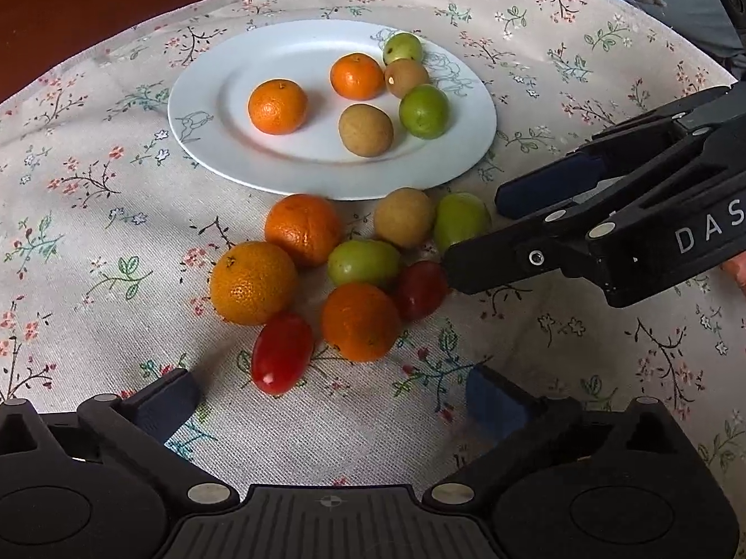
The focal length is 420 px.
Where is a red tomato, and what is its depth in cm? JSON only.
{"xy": [281, 353], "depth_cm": 14.3}
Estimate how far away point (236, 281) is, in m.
0.147
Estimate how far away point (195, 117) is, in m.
0.219
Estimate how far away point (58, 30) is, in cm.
24.2
